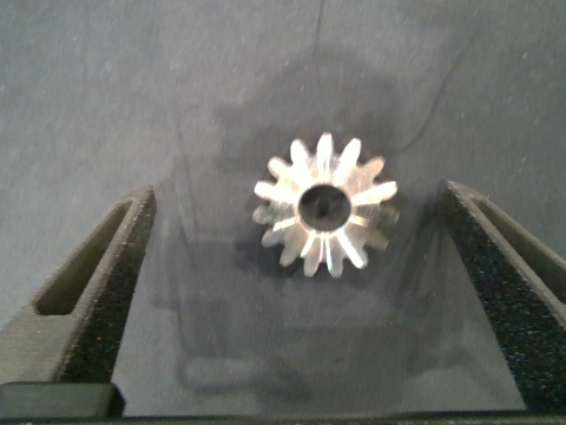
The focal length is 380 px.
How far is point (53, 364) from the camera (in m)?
0.066
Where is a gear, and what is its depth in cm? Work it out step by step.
Position in the image: (323, 213)
Edge pixels: (323, 260), (328, 133)
Span in the image = sqrt((328 - 323)**2 + (260 - 133)**2) = 127 px
Actual span ~ 3.9 cm
Depth = focal length * actual span / span in the image = 380 * 3.9 / 127 = 11.7 cm
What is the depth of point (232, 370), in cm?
15.6
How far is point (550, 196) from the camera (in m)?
0.124
